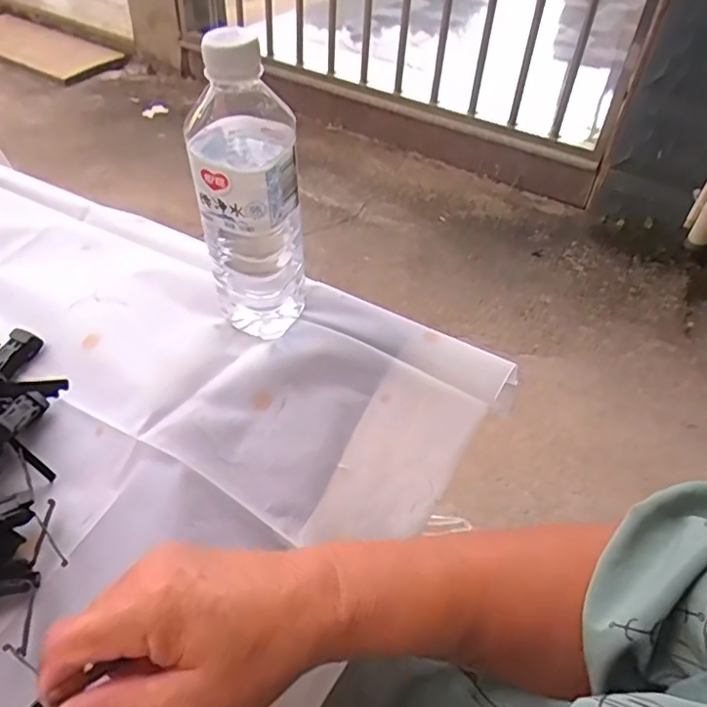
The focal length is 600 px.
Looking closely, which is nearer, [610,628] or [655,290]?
[610,628]

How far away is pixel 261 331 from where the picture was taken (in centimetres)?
47.5

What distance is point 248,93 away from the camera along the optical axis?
344 millimetres

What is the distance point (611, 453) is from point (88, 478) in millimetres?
923

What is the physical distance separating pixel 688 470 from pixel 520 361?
35.4cm

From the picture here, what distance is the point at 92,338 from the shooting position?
44.1 centimetres

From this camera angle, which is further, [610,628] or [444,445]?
[444,445]

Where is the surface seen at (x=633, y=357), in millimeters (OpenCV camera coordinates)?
(574, 9, 1237)

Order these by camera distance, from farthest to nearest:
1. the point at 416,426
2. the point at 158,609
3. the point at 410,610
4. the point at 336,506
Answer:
the point at 416,426 > the point at 336,506 > the point at 410,610 > the point at 158,609

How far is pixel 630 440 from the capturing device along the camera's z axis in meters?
1.063

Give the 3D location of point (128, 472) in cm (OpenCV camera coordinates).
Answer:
(-13.9, 7.3, 37.2)

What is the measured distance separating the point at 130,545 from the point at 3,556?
6.8cm

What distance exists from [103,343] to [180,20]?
195.4cm

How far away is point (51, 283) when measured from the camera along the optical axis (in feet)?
1.583

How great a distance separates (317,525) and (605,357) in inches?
40.82

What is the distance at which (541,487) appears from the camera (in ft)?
3.241

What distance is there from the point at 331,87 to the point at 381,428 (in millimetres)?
1638

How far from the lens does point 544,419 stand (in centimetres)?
109.8

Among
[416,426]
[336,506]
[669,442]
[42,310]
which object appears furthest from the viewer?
[669,442]

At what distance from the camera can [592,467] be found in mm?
1024

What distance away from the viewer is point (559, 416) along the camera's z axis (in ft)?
3.652

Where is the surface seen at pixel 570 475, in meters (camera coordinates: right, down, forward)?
(0.364, 0.203, 1.008)

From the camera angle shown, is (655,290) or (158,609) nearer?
(158,609)
